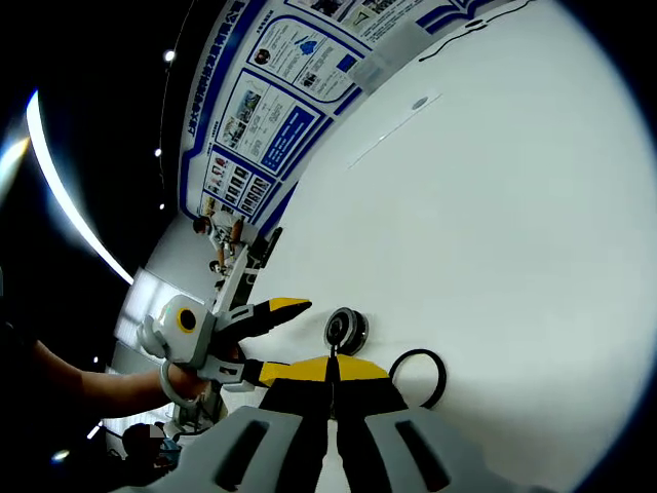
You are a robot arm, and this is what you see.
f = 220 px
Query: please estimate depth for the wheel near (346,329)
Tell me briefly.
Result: Depth: 176 mm.
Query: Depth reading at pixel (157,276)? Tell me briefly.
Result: Around 3339 mm.
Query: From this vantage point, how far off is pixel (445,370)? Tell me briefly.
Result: Roughly 103 mm from the viewpoint.
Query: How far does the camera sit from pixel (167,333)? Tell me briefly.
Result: Its depth is about 163 mm.
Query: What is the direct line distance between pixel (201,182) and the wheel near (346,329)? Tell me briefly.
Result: The distance is about 3857 mm.
